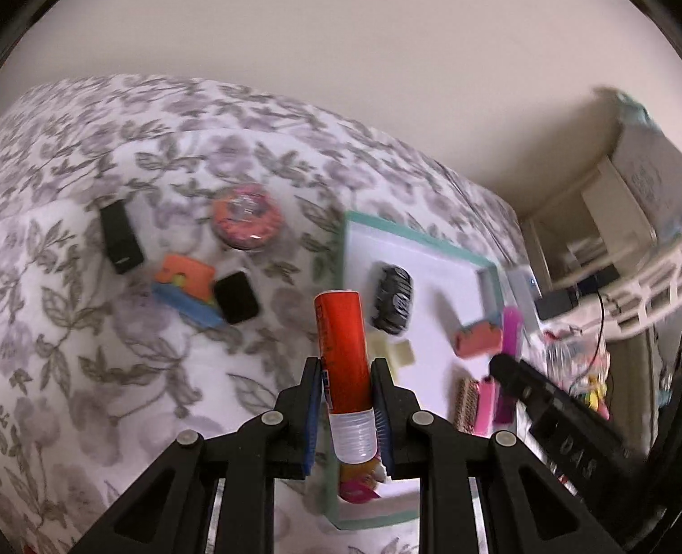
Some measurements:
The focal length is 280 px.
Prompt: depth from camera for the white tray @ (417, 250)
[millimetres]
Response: I'd say 331 millimetres.

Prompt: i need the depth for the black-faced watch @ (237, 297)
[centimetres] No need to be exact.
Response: Estimated at 19 centimetres.

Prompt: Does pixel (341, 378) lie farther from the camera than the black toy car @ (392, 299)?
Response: No.

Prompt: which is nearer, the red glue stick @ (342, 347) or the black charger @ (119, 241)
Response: The red glue stick is the nearer one.

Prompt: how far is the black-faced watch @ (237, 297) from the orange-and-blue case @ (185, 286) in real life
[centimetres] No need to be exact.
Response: It comes to 5 centimetres.

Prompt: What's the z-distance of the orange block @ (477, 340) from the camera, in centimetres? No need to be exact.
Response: The camera is 26 centimetres from the orange block @ (477, 340).

